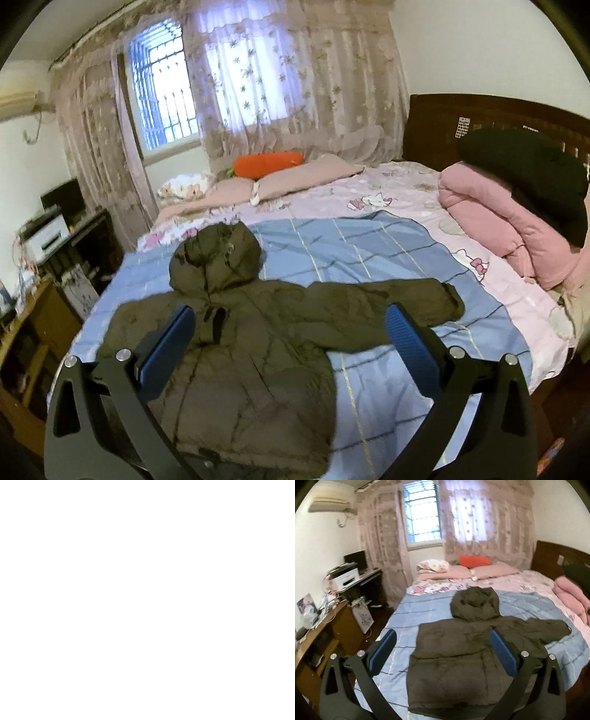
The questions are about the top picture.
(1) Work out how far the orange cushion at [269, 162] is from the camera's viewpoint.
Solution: about 59.0 in
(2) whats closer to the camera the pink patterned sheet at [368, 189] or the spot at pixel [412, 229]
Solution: the spot at pixel [412, 229]
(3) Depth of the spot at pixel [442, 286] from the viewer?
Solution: about 18.0 in
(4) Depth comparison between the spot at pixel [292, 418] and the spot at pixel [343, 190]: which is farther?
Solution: the spot at pixel [343, 190]
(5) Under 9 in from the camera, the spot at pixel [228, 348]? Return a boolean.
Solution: false
